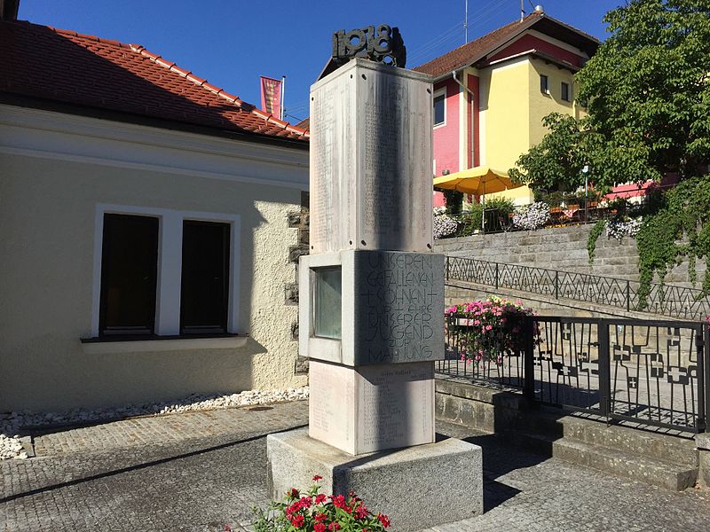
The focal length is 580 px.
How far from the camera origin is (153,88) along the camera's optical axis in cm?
901

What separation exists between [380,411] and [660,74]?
14.4 m

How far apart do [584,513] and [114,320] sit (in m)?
6.48

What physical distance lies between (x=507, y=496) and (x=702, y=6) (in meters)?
15.7

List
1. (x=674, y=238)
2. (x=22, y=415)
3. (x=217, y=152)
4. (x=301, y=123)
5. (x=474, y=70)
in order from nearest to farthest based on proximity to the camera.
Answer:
(x=22, y=415)
(x=217, y=152)
(x=674, y=238)
(x=474, y=70)
(x=301, y=123)

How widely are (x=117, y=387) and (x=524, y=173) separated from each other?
1656cm

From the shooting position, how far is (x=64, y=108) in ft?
24.2

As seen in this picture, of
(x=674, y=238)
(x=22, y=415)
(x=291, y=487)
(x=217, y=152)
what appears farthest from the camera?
(x=674, y=238)

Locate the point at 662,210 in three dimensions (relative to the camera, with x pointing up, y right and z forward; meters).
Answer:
(1.33, 7.37, 13.82)

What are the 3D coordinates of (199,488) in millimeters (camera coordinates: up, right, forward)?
(-1819, -1274, 4715)

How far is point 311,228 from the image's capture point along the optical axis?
15.4 feet

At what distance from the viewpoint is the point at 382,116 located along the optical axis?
4.26m

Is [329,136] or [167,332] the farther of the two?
[167,332]

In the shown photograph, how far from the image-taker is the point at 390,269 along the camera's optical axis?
419 centimetres

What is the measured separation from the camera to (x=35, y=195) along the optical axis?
7348 mm

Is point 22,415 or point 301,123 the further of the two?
point 301,123

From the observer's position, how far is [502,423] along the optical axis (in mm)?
6391

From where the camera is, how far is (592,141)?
54.3 ft

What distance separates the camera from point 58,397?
7.38 meters

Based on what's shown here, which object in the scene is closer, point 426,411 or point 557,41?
point 426,411

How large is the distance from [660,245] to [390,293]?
1143 cm

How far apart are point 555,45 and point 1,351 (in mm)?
24821

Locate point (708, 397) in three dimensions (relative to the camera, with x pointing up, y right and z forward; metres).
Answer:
(-1.10, 2.94, 4.79)
